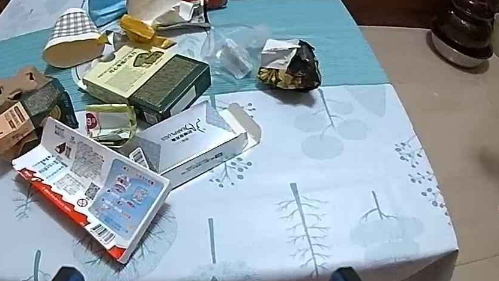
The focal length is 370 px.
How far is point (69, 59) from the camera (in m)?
0.48
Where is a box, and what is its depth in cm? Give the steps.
Location: (106, 193)
Opposite edges: (67, 216), (110, 149)
Apparent span = √((110 − 67)² + (216 − 149)²) = 80 px
Real span ≈ 7.5 cm
Depth = focal length × real span / apparent span = 370 × 7.5 / 80 = 34.7 cm
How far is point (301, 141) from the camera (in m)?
0.37
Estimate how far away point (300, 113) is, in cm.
39.7
